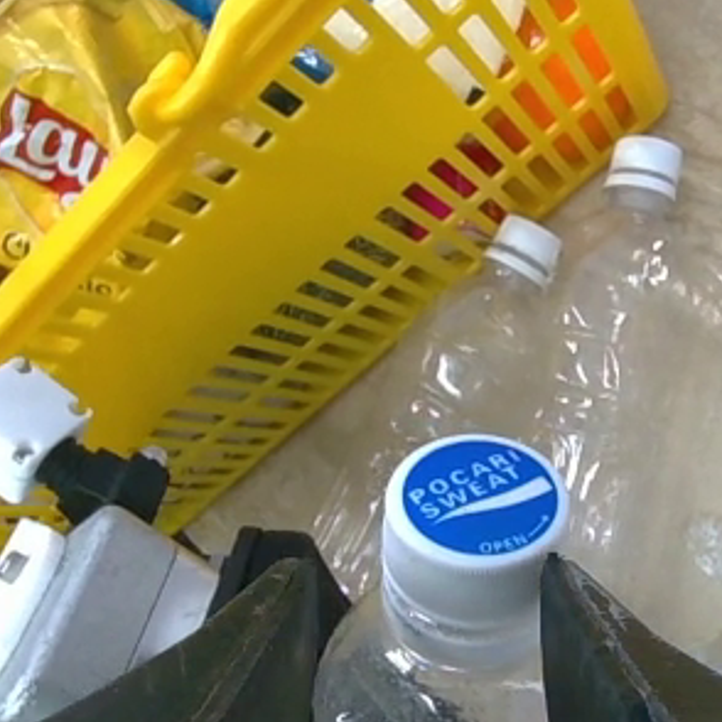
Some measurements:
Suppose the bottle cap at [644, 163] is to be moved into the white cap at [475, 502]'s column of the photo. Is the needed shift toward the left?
yes

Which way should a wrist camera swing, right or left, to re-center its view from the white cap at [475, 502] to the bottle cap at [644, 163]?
right

